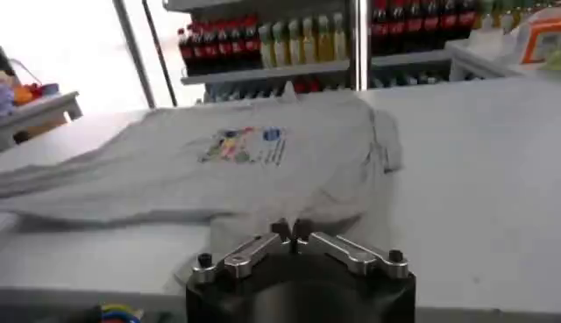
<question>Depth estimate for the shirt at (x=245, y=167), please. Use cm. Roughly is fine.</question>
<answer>44 cm</answer>
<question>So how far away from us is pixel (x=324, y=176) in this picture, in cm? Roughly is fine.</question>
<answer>39 cm</answer>
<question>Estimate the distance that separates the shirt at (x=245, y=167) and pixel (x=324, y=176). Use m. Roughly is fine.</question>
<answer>0.13 m</answer>
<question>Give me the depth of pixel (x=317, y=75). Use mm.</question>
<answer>1622 mm</answer>
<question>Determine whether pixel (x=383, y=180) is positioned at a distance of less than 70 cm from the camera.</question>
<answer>yes</answer>
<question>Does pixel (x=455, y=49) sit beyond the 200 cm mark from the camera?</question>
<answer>no</answer>
